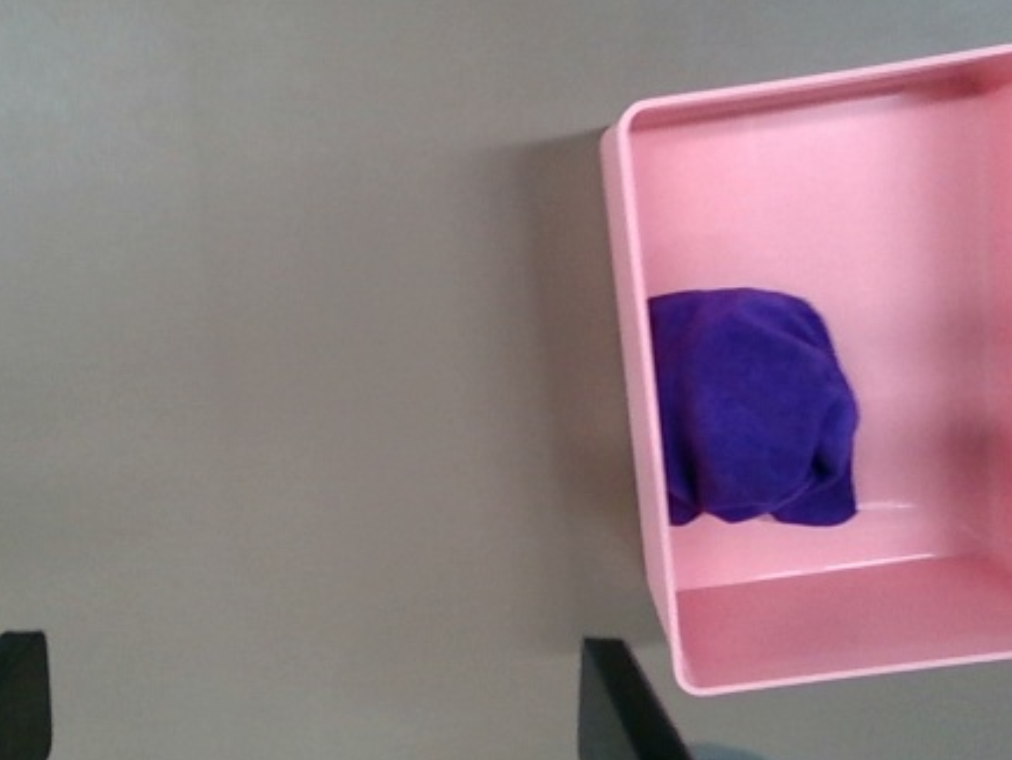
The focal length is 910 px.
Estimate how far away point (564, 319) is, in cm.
56.2
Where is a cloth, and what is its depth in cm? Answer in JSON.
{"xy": [751, 405], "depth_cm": 51.6}
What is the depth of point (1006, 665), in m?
0.591
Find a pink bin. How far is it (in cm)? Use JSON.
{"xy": [648, 466], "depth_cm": 49.7}
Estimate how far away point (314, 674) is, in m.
0.612
